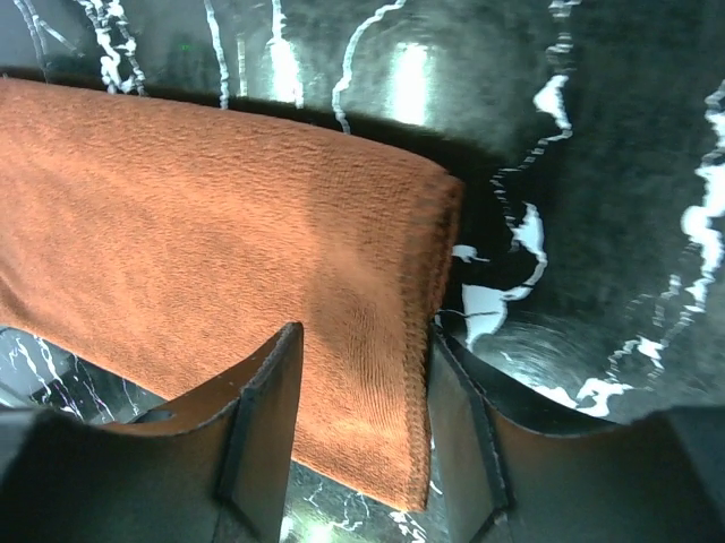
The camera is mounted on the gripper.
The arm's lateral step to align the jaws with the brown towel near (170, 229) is 7 cm to the left.
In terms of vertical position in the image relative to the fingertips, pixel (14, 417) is further down.
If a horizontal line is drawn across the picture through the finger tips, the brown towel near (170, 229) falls above it.
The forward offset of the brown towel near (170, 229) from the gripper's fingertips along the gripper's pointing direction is 4 cm.
